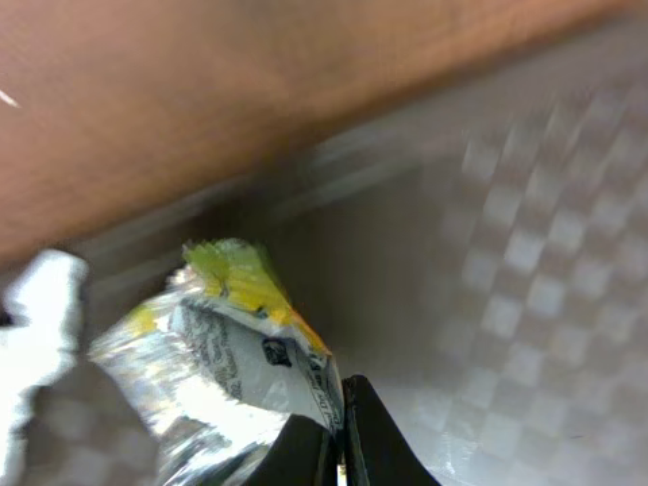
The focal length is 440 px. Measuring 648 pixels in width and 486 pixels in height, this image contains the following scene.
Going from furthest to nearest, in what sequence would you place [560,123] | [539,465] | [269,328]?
[560,123] → [539,465] → [269,328]

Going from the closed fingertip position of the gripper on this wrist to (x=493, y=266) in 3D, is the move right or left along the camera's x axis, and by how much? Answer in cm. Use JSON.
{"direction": "right", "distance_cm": 6.2}

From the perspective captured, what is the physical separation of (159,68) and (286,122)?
0.060 meters

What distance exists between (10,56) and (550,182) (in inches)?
9.11

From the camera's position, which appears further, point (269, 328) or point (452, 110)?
point (452, 110)

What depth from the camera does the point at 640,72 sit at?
172 millimetres

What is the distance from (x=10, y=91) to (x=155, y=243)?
9.6 cm

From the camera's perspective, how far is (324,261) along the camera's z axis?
16.7cm

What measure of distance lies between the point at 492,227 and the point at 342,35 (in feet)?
0.331

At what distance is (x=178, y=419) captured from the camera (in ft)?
0.506

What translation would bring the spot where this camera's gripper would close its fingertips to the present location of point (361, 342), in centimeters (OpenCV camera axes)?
(1.2, 0.3, 6.6)

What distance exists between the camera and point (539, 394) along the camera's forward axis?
0.507 feet

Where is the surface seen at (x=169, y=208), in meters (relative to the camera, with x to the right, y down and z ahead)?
(-0.059, -0.013, 0.170)

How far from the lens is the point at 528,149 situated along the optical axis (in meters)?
0.170

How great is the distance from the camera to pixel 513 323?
0.159 meters

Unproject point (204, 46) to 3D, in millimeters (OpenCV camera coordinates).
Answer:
(-51, -83, 187)

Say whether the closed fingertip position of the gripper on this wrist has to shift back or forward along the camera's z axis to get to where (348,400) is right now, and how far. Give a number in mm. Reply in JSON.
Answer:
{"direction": "back", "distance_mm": 18}

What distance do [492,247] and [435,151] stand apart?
0.142 feet

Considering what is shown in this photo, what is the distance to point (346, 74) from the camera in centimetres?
18.1

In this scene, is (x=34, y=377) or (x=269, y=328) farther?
(x=34, y=377)

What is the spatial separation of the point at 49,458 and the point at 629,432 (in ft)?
0.684

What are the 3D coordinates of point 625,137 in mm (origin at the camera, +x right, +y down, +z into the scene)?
(120, -42, 169)

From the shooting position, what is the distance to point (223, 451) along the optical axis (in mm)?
150

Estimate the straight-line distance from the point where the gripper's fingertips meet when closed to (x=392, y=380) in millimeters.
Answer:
69

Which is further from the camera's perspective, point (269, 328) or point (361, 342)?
point (361, 342)

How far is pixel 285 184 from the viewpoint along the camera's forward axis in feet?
0.563

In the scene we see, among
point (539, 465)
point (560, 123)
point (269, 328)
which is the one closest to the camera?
point (269, 328)
